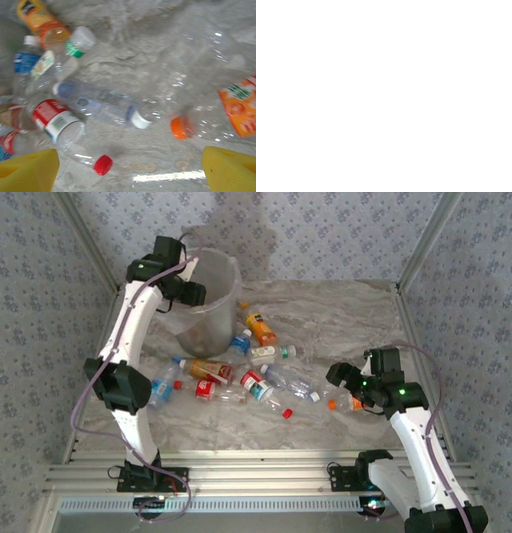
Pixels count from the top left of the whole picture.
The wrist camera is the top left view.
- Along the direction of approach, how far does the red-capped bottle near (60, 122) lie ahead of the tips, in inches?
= 7
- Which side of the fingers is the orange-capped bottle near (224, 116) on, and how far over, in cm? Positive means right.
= 10
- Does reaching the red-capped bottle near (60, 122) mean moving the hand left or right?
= left
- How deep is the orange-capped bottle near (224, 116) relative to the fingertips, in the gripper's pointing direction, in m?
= 0.07
